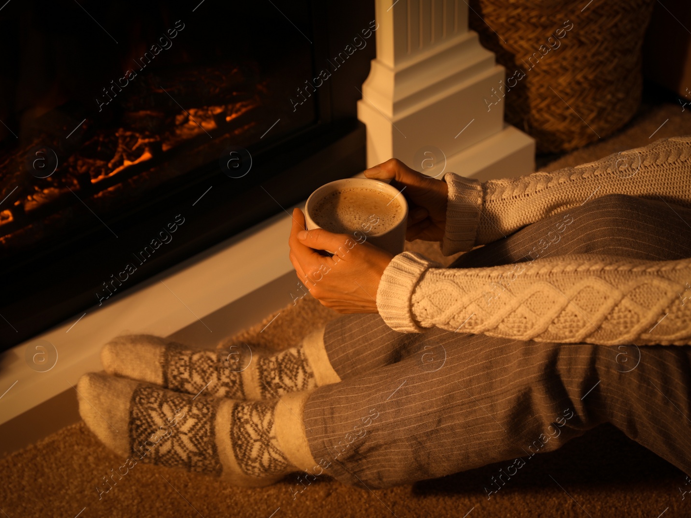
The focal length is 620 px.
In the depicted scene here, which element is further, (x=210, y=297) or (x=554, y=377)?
(x=210, y=297)

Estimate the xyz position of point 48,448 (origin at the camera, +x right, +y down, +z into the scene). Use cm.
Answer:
(-52, 33, 108)

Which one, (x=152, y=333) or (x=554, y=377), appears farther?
(x=152, y=333)

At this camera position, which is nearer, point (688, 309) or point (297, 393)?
point (688, 309)

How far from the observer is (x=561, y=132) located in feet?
5.11

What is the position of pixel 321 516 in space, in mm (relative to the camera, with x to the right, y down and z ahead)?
(-37, 404, 980)

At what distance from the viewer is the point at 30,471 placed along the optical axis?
3.42ft

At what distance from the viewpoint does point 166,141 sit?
117 centimetres

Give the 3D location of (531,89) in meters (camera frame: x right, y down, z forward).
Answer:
(0.44, -0.40, 1.49)

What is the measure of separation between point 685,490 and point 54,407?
3.43 ft

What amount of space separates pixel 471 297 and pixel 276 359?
16.8 inches

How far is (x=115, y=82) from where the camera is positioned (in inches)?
41.4

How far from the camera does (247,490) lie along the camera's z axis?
101cm

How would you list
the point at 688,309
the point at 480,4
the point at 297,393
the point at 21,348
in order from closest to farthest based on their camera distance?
the point at 688,309
the point at 297,393
the point at 21,348
the point at 480,4

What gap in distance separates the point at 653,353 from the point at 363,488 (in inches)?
17.5

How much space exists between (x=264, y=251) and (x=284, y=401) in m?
0.45

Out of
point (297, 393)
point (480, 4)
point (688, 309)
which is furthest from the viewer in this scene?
point (480, 4)

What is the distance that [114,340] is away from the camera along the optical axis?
3.53ft

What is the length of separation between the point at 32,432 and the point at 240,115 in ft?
2.29

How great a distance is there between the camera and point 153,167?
3.87ft

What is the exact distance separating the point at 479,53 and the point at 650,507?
956 mm

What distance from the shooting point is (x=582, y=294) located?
0.68 metres

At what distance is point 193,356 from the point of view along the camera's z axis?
106cm
